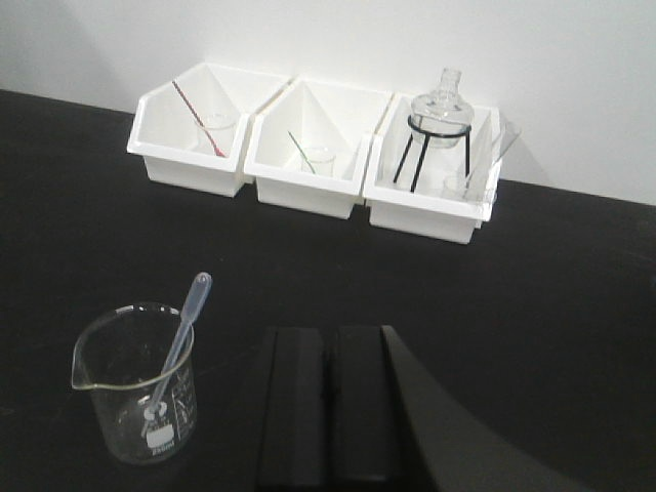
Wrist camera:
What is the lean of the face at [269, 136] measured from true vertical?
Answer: 6 deg.
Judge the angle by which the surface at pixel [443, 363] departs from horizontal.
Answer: 0 deg.
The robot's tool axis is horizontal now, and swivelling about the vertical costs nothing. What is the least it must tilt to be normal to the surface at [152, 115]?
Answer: 13 deg.
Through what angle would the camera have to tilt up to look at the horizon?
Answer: 35 deg.
